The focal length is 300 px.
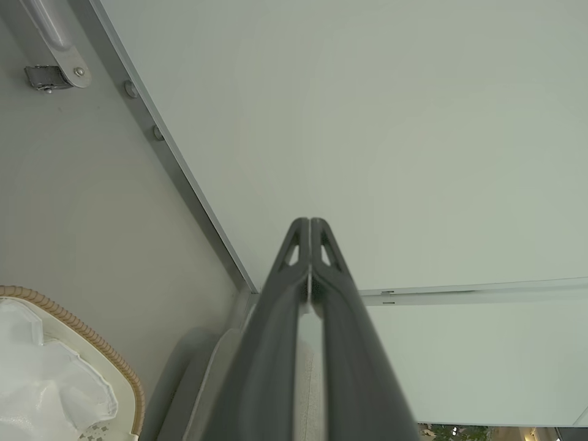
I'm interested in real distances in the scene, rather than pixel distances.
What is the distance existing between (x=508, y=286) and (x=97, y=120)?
3.263 ft

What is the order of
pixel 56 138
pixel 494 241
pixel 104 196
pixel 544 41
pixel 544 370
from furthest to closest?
pixel 544 370
pixel 494 241
pixel 104 196
pixel 56 138
pixel 544 41

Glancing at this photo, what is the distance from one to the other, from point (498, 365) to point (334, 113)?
0.947 meters

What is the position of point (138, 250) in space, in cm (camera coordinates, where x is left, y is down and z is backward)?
(32.3, 6.1, -63.0)

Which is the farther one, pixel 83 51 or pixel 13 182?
pixel 83 51

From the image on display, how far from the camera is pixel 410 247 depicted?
713 mm

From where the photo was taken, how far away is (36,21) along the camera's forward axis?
1.290 feet

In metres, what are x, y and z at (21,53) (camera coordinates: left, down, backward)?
(0.421, -0.258, -0.438)

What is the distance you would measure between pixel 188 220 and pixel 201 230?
0.065 m

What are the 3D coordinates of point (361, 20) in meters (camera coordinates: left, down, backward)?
(-0.104, -0.307, -0.440)

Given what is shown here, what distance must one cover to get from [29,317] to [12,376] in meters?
0.103

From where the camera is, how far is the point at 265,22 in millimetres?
468

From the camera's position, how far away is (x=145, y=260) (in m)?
0.643

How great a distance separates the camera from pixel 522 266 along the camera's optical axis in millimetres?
678

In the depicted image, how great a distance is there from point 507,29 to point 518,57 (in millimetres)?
48

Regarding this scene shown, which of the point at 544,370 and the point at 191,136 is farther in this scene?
the point at 544,370

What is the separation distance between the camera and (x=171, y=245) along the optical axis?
728 mm

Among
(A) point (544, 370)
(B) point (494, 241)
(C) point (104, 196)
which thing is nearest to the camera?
(C) point (104, 196)

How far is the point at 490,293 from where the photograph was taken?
2.505ft

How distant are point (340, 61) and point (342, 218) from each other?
339 millimetres

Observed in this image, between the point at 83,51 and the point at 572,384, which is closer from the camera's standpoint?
the point at 83,51

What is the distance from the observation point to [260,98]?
21.64 inches

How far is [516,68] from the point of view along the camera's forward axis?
43.2 cm
